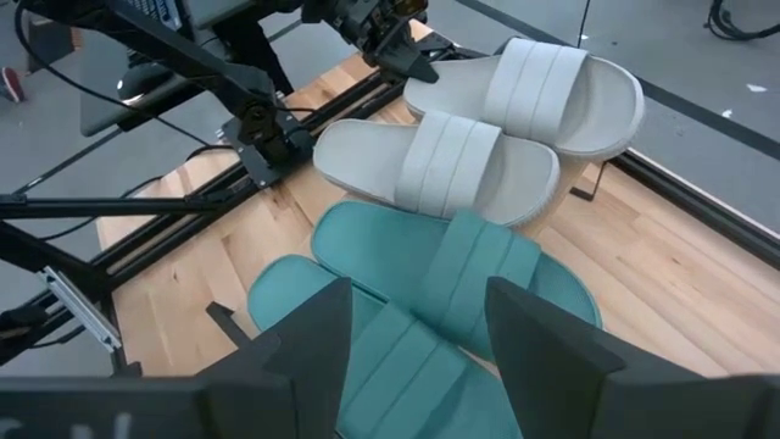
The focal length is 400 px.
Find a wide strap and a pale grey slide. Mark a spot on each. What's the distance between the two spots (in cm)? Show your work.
Wide strap: at (453, 144), depth ≈ 35.8 cm
Pale grey slide: at (436, 166), depth ≈ 35.6 cm
Difference across the image ≈ 2.6 cm
Depth difference = 35.8 − 35.6 = 0.2 cm
Distance = √(difference across the image² + depth difference²) = √(2.6² + 0.2²) = 2.6 cm
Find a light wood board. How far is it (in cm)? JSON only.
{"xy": [686, 293], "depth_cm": 44.7}
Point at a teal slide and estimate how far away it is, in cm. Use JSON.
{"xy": [418, 261], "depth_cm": 34.7}
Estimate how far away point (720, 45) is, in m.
1.652
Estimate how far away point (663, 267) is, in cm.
46.7
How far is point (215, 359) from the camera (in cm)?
54.2
